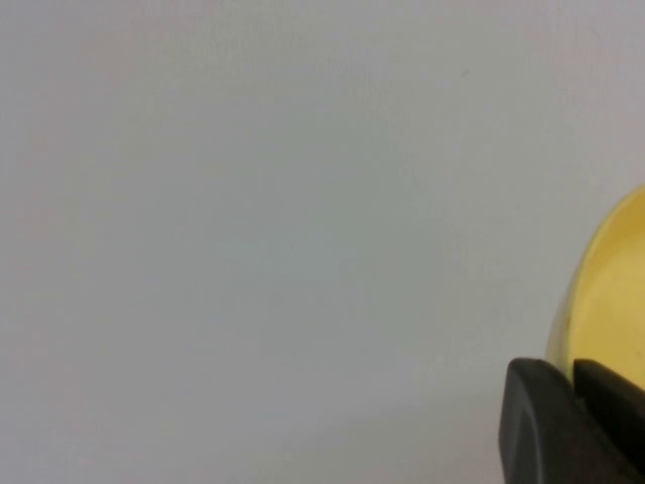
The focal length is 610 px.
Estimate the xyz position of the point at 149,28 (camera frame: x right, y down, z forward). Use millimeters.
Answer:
(-90, -113, 318)

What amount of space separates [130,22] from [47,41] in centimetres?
4.2

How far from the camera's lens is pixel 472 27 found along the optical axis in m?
0.336

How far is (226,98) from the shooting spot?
313 mm

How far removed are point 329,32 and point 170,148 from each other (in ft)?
0.343

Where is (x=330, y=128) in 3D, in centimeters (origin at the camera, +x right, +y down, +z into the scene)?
(0.2, -6.1, 31.5)

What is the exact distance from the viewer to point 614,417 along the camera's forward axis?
9.6 cm

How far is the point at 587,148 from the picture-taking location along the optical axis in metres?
0.326

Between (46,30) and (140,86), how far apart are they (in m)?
0.056

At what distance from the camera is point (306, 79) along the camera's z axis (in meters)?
0.320

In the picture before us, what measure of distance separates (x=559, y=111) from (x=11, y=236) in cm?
28.3

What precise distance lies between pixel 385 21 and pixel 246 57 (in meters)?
0.078

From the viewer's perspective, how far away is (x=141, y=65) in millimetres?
313

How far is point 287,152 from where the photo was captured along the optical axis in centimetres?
31.0

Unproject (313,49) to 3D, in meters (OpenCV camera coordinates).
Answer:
(-0.006, -0.104, 0.324)

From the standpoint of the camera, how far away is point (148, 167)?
0.302m

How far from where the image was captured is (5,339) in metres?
0.279

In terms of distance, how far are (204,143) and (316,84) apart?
6.7 centimetres
